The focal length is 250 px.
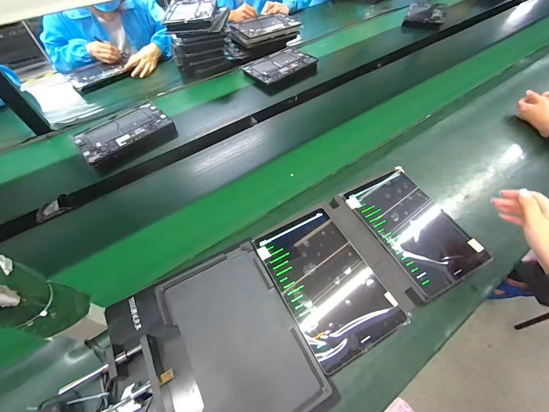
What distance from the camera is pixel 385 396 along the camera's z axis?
15.48 inches

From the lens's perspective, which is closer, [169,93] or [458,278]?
[458,278]

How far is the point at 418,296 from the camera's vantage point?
17.63 inches

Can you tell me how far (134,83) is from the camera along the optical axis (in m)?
0.985

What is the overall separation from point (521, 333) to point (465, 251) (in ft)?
3.259

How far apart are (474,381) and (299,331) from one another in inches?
43.57

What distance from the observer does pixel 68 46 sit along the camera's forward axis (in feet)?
3.357

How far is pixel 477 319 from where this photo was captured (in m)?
1.176

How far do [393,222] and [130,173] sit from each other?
67.2 cm

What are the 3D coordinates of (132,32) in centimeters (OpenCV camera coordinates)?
(-62.5, -76.3, 110.3)

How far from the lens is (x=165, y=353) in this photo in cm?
40.2

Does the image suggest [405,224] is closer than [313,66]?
Yes

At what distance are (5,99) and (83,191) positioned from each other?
1.153 ft

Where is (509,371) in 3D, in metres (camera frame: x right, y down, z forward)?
(0.973, 0.684, 1.038)

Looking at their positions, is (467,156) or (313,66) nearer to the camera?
(467,156)

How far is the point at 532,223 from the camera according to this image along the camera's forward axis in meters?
0.388

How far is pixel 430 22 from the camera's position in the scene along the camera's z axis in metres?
1.158

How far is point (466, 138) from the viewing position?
0.736 m

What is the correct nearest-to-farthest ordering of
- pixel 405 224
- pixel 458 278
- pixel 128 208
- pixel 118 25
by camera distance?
pixel 458 278
pixel 405 224
pixel 128 208
pixel 118 25

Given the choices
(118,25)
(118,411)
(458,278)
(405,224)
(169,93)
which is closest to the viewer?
(118,411)

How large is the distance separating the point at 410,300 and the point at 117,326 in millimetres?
509

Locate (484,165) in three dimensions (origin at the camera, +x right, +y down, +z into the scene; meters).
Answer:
(0.580, -0.111, 0.692)

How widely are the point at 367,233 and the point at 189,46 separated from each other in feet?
2.812
